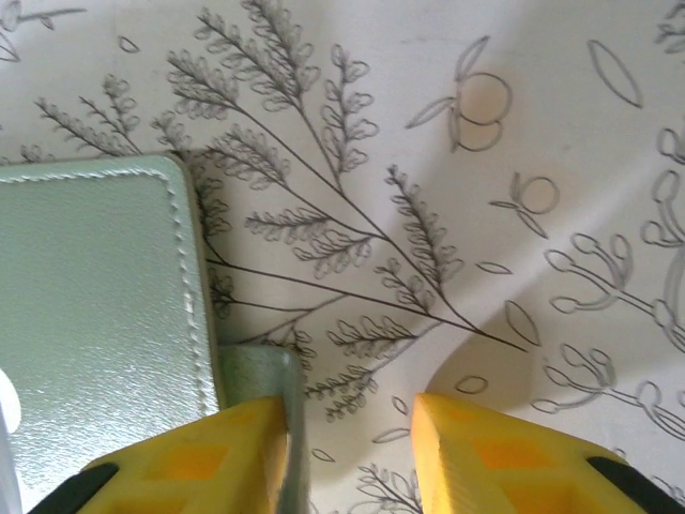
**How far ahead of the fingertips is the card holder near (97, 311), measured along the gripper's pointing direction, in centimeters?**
1.1 cm.

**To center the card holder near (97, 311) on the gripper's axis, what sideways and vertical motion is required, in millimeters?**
57 mm to the left; 21 mm up.

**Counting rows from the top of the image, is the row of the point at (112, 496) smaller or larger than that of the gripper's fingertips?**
Larger.

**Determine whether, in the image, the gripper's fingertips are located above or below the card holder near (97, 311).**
Below.

